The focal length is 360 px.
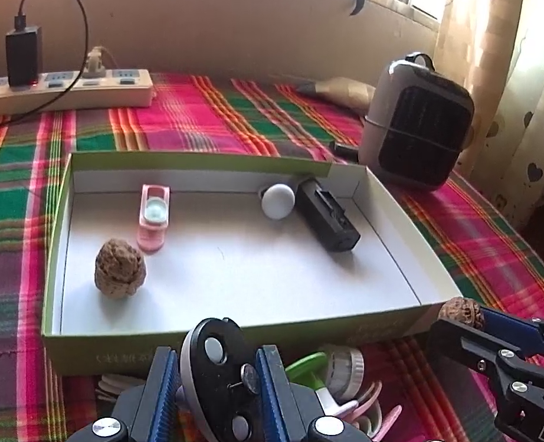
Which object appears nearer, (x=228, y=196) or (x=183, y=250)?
(x=183, y=250)

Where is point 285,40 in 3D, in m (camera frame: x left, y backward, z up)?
(-0.033, -0.564, 0.305)

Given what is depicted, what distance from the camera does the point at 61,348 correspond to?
12.0cm

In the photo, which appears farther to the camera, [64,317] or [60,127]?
[60,127]

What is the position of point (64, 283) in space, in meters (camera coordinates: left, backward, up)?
(0.112, -0.172, -0.032)

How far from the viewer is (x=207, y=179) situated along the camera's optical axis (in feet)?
0.86

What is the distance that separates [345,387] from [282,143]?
27.8cm

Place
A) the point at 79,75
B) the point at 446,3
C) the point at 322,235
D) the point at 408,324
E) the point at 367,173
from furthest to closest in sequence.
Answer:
1. the point at 446,3
2. the point at 79,75
3. the point at 367,173
4. the point at 322,235
5. the point at 408,324

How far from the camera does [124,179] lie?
239mm

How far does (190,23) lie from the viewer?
1.641ft

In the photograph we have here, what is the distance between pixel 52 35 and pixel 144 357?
0.52 metres

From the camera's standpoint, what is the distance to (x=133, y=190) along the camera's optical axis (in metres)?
0.25

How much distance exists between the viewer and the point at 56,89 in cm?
32.3

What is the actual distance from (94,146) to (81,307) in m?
0.18

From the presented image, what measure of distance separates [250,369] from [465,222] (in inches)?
14.27

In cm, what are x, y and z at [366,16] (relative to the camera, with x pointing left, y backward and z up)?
(-18.0, -56.9, 36.8)

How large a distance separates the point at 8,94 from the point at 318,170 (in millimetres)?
327

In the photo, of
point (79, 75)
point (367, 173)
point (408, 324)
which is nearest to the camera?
point (408, 324)

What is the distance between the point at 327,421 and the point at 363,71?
670 millimetres

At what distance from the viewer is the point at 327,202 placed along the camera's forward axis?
0.26 m

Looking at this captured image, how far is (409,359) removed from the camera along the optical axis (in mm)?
205

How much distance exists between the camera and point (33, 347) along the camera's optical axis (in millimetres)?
140

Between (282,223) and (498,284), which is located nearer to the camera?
(282,223)
